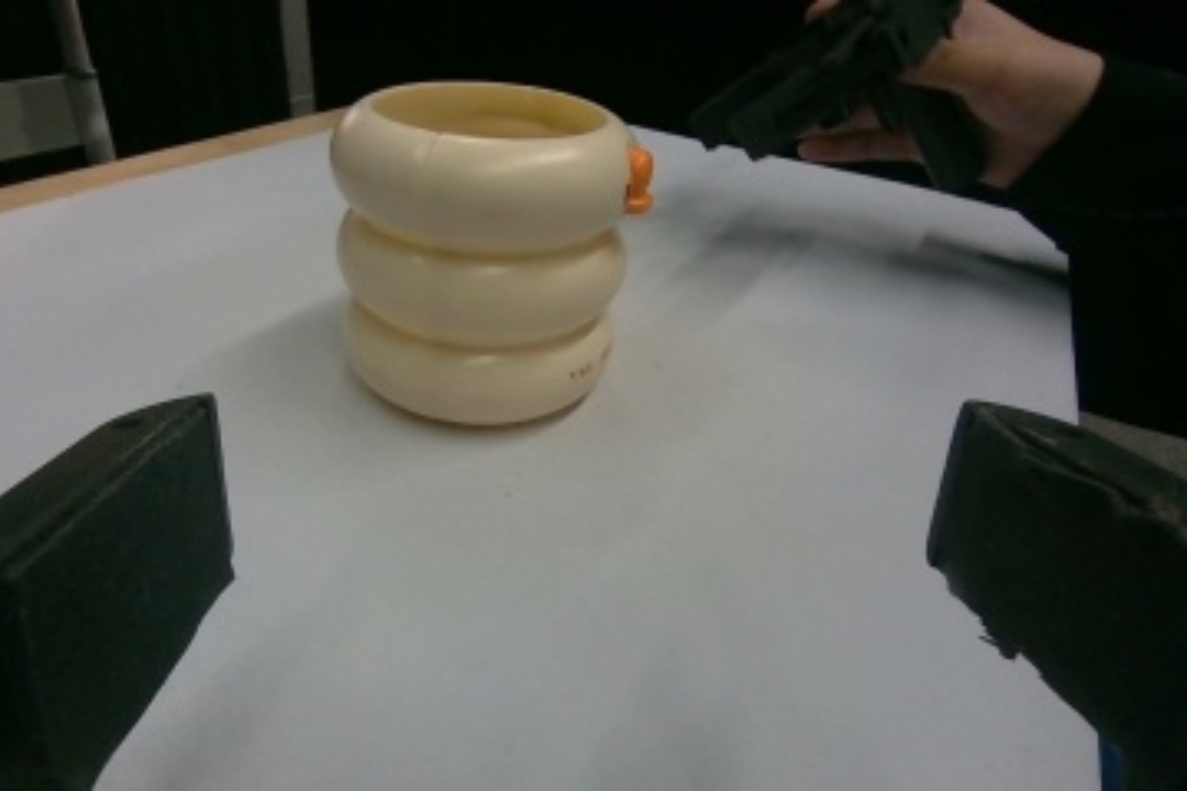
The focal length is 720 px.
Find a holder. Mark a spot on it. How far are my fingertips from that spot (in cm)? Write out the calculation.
Where the fingertips would meet: at (572, 443), depth ≈ 11.4 cm
Holder: at (479, 248), depth ≈ 21.4 cm
Ahead = object depth − fingertip depth = 21.4 − 11.4 = 10.0 cm
Right of the fingertips ≈ -1.9 cm
Down from the fingertips ≈ -5.1 cm
Distance = √(ahead² + right² + down²) = √(10.0² + (-1.9)² + (-5.1)²) = 11.4 cm
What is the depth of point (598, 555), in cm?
21.3
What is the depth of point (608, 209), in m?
0.219
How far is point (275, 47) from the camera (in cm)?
230.6
